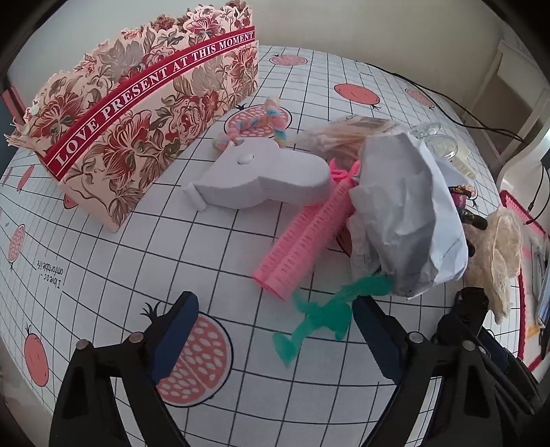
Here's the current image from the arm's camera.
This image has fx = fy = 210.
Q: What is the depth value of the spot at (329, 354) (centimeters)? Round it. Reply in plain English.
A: The camera is separated from the spot at (329, 354) by 11cm.
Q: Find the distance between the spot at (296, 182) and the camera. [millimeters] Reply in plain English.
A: The distance from the camera to the spot at (296, 182) is 114mm.
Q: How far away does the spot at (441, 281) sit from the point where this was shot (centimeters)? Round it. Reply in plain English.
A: Looking through the camera, the spot at (441, 281) is about 6cm away.
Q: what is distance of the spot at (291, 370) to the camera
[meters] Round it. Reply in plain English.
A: The distance from the camera to the spot at (291, 370) is 0.11m.
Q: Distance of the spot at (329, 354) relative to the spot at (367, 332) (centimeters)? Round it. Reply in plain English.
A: A straight line from the spot at (367, 332) to the spot at (329, 354) would be 4cm long.
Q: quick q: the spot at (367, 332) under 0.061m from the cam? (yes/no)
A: No.
